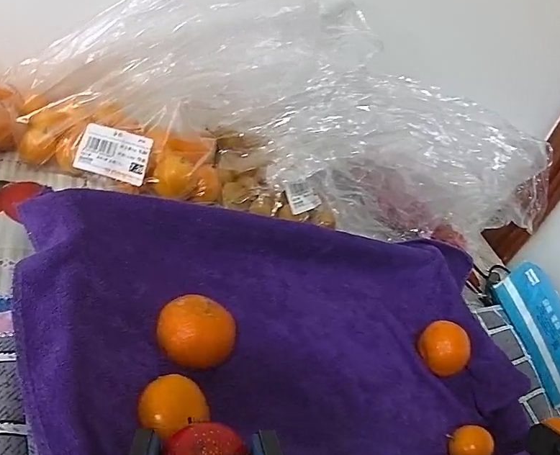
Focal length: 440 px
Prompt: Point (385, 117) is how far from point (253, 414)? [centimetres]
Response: 26.1

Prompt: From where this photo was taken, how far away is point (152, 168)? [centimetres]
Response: 31.6

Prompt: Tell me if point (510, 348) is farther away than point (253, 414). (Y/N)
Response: Y

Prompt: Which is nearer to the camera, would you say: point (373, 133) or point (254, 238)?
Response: point (254, 238)

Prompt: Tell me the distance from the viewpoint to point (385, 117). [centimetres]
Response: 36.1

